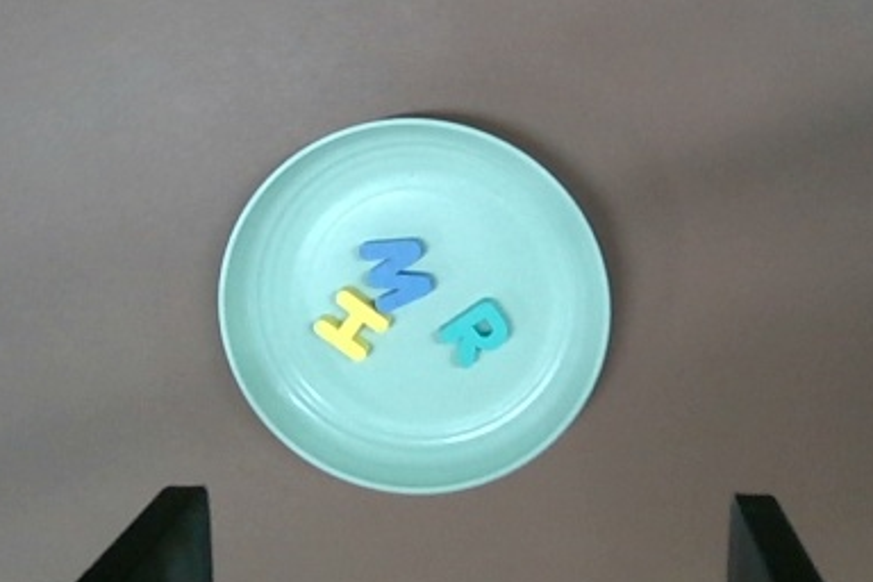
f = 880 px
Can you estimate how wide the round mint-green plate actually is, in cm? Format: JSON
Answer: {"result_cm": 19.9}
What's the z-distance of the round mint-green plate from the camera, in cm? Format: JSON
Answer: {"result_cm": 48.0}
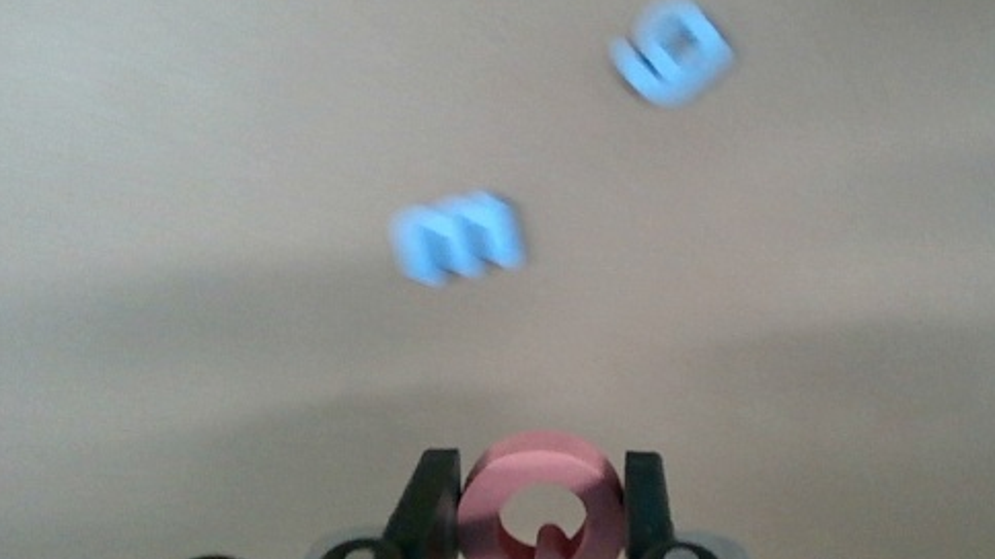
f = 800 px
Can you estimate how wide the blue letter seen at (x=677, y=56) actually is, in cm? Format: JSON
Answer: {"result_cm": 3.1}
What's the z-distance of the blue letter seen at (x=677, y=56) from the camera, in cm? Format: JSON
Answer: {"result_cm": 26.1}
